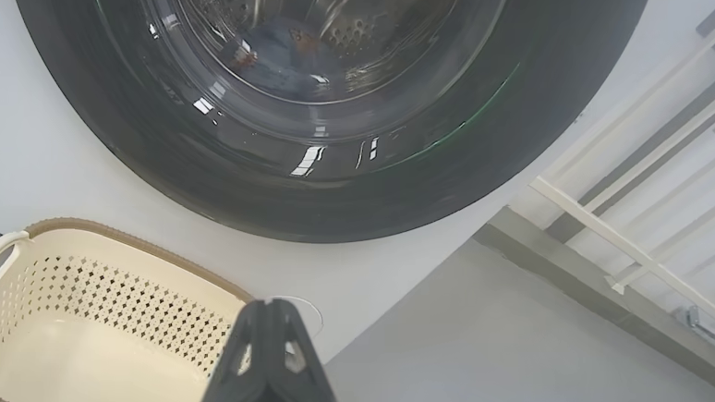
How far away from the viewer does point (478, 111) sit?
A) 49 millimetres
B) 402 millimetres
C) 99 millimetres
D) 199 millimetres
B) 402 millimetres

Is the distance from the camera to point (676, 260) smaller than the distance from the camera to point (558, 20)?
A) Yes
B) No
B) No

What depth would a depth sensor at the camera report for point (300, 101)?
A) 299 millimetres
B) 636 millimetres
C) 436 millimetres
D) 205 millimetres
C) 436 millimetres

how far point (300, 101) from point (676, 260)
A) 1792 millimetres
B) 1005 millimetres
A) 1792 millimetres

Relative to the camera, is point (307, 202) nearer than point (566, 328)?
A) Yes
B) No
A) Yes

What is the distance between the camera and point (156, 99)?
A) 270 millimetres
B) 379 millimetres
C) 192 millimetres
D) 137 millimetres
B) 379 millimetres

